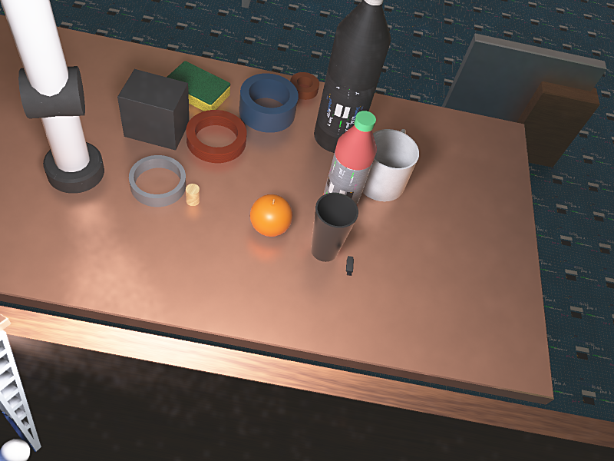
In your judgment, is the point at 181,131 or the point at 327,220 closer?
the point at 327,220

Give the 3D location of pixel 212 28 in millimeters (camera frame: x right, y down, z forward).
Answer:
(-421, -902, 2608)

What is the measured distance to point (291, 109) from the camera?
3.499 feet

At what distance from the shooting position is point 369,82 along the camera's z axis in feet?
3.12

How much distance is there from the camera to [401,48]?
8.937ft

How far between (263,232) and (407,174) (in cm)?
26.7

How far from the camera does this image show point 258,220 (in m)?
0.92

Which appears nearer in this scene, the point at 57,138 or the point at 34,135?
the point at 57,138

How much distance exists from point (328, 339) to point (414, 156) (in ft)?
1.17

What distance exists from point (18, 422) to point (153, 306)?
1.423ft

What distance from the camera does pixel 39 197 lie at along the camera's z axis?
939 mm

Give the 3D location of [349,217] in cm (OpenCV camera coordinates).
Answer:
(6.6, -2.0, 90.0)

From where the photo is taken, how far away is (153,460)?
0.69m

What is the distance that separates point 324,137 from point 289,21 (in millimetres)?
1837

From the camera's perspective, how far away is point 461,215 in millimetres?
1044

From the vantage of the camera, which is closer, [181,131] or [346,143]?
[346,143]

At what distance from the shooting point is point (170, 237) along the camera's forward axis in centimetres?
93.2

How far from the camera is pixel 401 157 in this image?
3.440 feet

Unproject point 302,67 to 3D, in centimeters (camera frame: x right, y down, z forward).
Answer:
(-2.2, -71.0, 254.6)

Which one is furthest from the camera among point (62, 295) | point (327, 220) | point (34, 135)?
point (34, 135)

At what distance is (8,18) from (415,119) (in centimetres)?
74.3

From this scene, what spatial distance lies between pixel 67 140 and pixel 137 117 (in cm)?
14.3

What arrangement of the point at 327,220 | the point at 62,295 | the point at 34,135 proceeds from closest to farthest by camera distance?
the point at 62,295
the point at 327,220
the point at 34,135
